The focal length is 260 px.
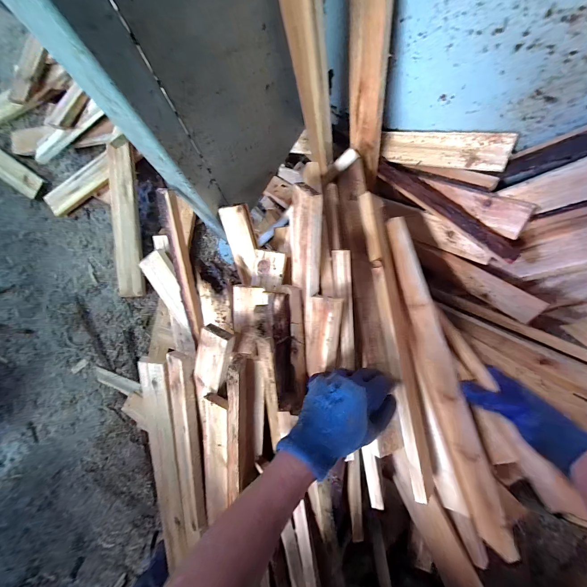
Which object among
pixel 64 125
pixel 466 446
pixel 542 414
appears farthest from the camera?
pixel 64 125

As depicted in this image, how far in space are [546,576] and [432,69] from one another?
1072 millimetres

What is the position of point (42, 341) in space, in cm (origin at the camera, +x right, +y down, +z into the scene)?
(-52.2, 9.9, 54.6)

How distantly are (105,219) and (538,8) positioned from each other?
34.48 inches

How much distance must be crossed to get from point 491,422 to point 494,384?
0.178 ft

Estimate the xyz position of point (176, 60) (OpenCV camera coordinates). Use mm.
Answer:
(-104, -208, 234)

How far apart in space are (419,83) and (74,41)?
17.88 inches

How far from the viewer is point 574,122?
352mm

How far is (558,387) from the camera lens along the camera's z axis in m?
0.459

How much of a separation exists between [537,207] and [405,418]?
367mm

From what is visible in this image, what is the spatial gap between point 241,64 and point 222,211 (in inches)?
7.49

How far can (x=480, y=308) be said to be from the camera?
523 mm

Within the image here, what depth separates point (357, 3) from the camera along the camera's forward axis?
0.318 metres

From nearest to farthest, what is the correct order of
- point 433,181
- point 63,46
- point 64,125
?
point 63,46, point 433,181, point 64,125

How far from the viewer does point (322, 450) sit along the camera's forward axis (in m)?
0.292

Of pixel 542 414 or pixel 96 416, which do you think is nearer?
pixel 542 414

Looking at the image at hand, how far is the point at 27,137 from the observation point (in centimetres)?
59.4

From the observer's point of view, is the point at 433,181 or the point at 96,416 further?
the point at 96,416

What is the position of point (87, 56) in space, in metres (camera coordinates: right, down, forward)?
(-0.136, -0.157, 0.174)

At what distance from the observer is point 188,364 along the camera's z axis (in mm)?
410

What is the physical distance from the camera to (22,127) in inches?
24.46

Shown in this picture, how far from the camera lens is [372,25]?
32.3 cm
